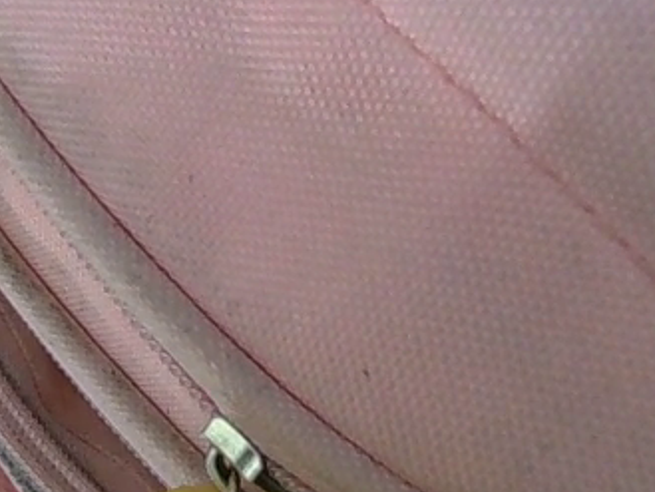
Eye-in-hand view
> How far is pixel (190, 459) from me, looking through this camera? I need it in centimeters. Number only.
8.6
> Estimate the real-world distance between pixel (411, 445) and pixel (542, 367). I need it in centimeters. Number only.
1.4
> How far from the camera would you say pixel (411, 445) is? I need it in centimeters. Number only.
7.3
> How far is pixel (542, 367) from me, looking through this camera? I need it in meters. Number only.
0.067
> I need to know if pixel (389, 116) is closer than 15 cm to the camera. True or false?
True
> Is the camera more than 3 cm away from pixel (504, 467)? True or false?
True
